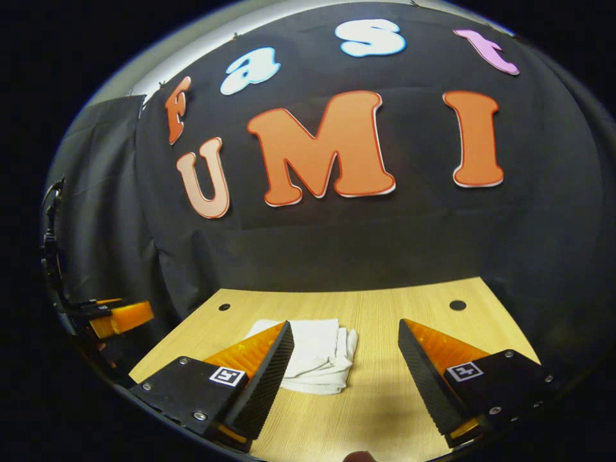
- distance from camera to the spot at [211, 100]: 51 cm.
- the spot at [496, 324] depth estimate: 30 cm.
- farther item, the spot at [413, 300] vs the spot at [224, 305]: The spot at [224, 305].
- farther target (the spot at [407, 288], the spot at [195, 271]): The spot at [195, 271].
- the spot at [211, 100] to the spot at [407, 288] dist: 101 cm.
